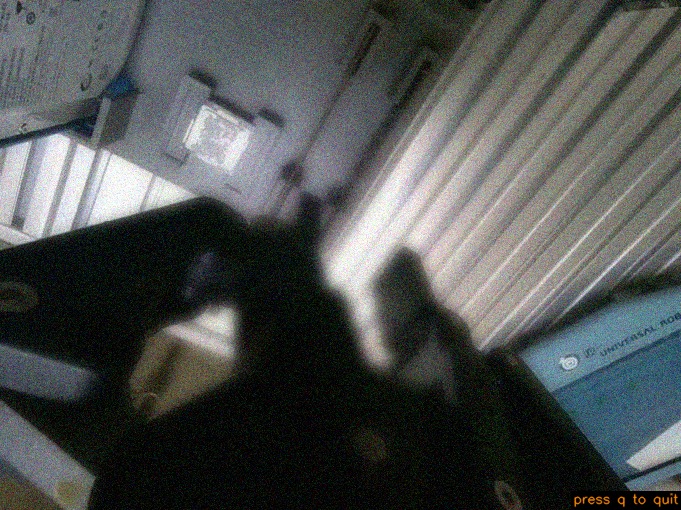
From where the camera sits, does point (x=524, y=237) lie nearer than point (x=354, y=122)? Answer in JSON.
{"value": false}
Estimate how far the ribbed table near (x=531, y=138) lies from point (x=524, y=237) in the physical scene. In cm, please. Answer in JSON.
{"value_cm": 7.7}
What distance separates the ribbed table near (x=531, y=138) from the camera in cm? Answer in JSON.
{"value_cm": 29.1}
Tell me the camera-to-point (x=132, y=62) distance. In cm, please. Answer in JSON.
{"value_cm": 25.5}
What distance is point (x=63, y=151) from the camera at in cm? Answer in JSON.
{"value_cm": 28.7}
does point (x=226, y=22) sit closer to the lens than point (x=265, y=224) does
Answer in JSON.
{"value": false}
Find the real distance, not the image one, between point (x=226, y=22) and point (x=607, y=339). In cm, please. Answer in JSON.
{"value_cm": 35.8}
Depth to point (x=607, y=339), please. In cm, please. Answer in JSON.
{"value_cm": 33.3}
